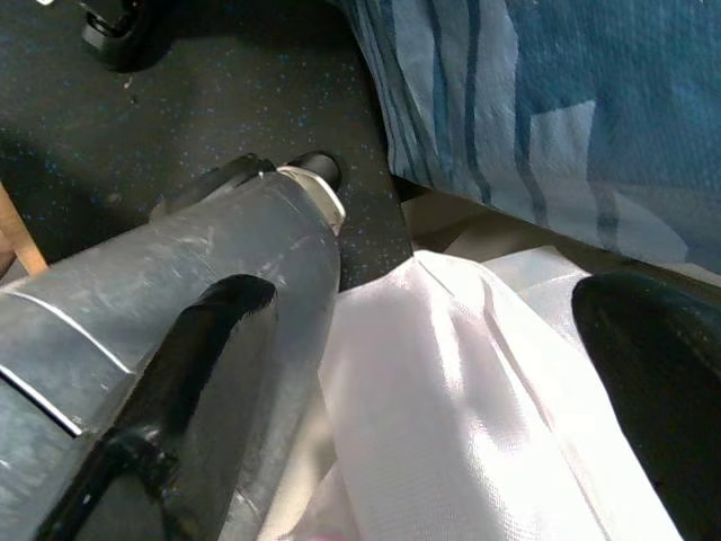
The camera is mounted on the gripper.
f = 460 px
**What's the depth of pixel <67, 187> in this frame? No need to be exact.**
Looks like 0.60 metres.

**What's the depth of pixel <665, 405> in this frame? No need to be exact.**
Looks like 0.07 metres.

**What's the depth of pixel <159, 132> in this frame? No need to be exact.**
Looks like 0.58 metres.

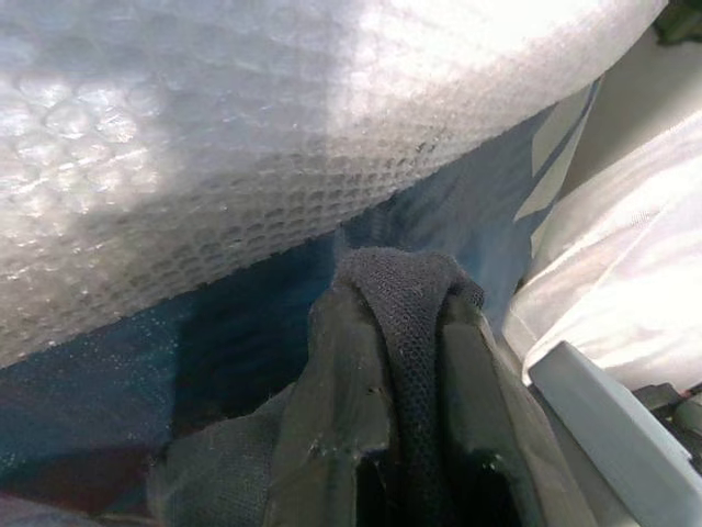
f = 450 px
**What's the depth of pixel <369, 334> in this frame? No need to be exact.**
Looks like 0.07 metres.

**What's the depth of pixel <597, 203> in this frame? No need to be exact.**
Looks like 0.43 metres.

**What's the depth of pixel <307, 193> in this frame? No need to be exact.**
Looks like 0.16 metres.

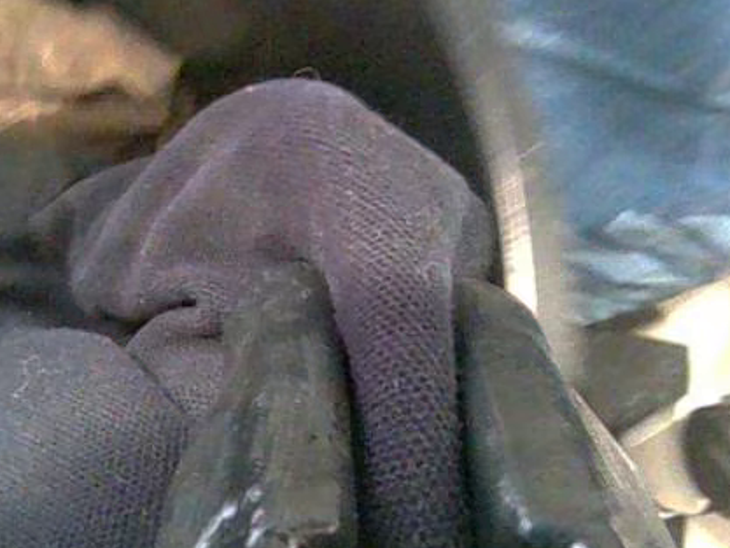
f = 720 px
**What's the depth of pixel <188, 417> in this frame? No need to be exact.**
Looks like 0.10 metres.

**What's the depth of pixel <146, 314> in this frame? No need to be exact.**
Looks like 0.13 metres.

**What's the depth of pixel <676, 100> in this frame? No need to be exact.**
Looks like 0.44 metres.

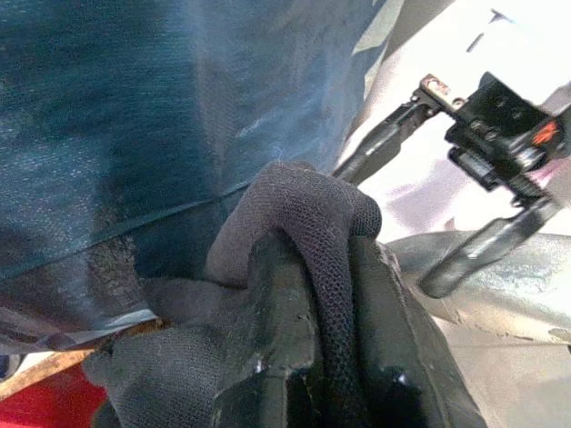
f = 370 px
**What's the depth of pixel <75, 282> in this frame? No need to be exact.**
Looks like 0.30 metres.

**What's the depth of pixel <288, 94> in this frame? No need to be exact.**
Looks like 0.31 metres.

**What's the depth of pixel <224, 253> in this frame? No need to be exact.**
Looks like 0.13 metres.

